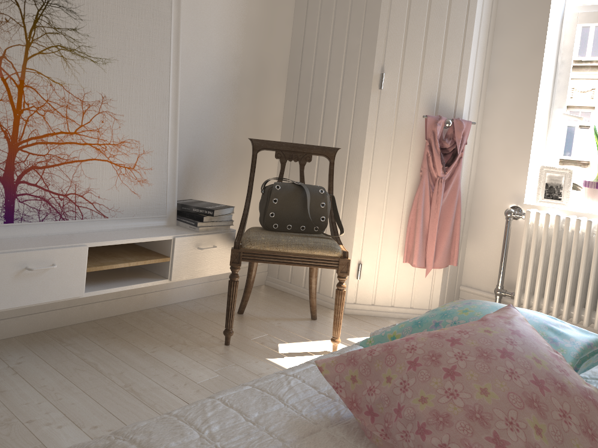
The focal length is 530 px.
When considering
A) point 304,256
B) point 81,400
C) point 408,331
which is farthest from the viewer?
point 304,256

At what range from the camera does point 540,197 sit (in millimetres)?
2900

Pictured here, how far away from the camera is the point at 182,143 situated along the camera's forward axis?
2637 millimetres

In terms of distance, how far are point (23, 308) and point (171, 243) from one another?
0.64 metres

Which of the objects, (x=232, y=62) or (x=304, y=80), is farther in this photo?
(x=304, y=80)

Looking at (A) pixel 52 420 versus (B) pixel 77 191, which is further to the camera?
(B) pixel 77 191

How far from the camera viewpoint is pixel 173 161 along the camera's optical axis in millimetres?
2471

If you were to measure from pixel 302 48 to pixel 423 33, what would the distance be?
72cm

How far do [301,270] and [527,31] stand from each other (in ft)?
6.08

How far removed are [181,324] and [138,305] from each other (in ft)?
0.85

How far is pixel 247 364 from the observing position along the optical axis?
2.18 metres

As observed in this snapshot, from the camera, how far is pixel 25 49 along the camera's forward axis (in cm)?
191

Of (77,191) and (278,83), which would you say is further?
(278,83)

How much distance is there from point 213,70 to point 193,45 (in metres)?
0.18

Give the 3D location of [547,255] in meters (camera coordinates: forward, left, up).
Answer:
(2.76, -1.28, -0.16)

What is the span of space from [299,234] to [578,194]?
167 cm

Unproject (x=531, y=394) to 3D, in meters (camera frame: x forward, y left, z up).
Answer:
(0.70, -0.29, -0.21)

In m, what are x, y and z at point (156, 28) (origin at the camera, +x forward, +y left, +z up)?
(2.33, 0.65, 0.89)

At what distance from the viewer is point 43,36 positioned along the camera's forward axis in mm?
1959

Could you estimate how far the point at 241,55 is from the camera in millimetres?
2812

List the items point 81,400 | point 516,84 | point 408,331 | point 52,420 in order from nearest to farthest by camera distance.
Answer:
point 408,331 → point 52,420 → point 81,400 → point 516,84

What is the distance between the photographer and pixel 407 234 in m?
2.84

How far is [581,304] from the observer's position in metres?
2.67
